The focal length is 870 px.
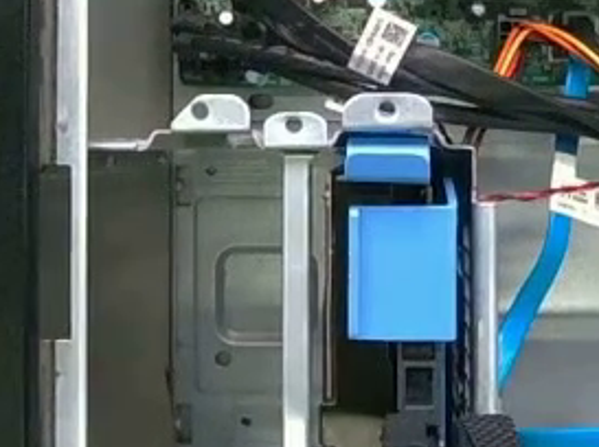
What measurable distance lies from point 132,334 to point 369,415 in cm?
12.4

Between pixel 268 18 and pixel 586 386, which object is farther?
pixel 586 386

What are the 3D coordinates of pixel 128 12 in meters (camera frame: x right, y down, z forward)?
(-0.049, -0.060, 0.249)

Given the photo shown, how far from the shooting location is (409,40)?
0.232 meters

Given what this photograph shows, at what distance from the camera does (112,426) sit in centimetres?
25.8

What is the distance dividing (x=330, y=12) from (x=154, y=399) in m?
0.145

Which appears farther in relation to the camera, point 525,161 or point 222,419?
point 222,419

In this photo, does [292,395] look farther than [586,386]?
No

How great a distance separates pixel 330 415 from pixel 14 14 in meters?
0.097

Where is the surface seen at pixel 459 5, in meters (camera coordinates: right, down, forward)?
(0.056, -0.076, 0.295)

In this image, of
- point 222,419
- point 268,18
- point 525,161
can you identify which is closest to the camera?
point 268,18

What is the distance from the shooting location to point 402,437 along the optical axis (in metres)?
0.157

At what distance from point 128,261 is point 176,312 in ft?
0.203

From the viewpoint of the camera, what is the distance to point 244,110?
0.169m

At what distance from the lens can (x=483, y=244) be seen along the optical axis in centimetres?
17.8

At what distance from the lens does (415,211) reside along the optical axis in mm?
168

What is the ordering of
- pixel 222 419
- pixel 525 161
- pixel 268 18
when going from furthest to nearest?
pixel 222 419 → pixel 525 161 → pixel 268 18

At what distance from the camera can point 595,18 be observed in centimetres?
28.5

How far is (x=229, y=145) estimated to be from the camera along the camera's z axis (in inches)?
7.04

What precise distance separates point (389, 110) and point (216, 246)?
0.565ft

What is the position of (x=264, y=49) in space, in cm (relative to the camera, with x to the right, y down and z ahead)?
(-1.0, -5.3, 26.2)

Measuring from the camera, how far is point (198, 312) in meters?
0.334

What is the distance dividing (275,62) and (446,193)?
0.331 ft
